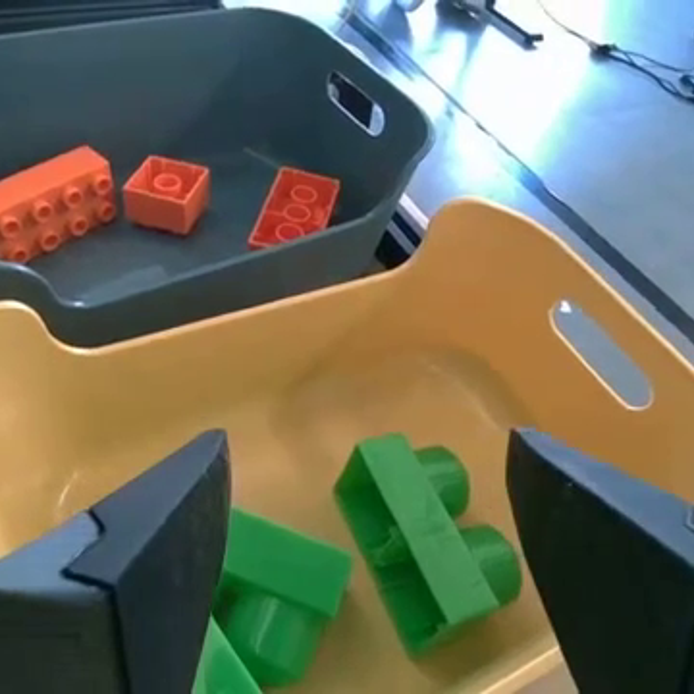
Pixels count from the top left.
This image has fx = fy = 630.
(1) Compared with the jaws, is the smooth yellow bin located at 517,386 on the left or the right?
Solution: Right
(2) Please check if the fingers are aligned to the orange-yellow bin located at 613,415 within 0.05 meters. (Y/N)
Solution: N
(3) Along the gripper's forward direction, how far do the fingertips have left to the smooth yellow bin located at 517,386? Give it in meters. A rough figure will do.
Solution: 0.13 meters
(4) With 0.2 meters more along my pointing direction, would I still be short of the orange-yellow bin located at 613,415? (Y/N)
Solution: N
